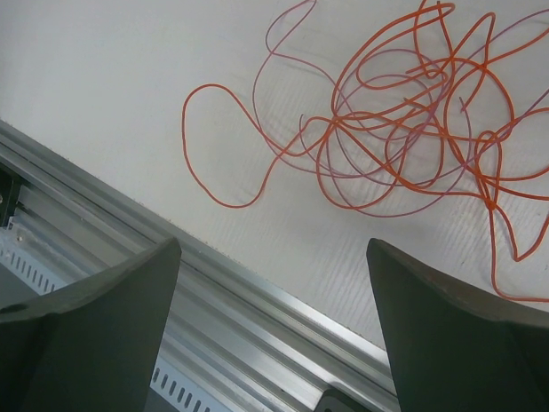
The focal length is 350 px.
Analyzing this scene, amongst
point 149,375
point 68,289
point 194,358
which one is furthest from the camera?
point 194,358

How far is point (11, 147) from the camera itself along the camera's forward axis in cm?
42.2

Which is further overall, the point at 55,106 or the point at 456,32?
the point at 55,106

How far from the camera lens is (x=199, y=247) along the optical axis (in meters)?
0.328

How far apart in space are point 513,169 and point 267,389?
263mm

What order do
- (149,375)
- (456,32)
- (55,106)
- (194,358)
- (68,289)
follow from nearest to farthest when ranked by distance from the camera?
(68,289) < (149,375) < (456,32) < (194,358) < (55,106)

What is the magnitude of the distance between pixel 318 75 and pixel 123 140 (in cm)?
20.9

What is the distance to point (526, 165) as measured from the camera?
0.743ft

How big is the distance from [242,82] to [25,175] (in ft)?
0.998

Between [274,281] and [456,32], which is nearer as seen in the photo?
[456,32]

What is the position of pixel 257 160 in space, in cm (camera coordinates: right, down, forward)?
(-1.4, -4.0, 30.0)

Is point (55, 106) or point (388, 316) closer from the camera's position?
point (388, 316)

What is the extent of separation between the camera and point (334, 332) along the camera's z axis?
28.5 cm

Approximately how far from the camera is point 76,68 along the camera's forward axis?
1.223 feet

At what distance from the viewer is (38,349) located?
0.206 ft

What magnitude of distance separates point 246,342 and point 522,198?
9.65 inches

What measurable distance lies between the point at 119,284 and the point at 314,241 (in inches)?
8.11

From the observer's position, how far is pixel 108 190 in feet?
1.203

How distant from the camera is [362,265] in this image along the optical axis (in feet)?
0.892

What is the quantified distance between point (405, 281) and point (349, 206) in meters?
0.168

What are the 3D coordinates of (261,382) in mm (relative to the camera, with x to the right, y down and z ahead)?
(-11, 158, 312)

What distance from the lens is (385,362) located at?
0.888 feet

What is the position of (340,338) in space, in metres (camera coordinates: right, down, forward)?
(0.055, 0.108, 0.284)
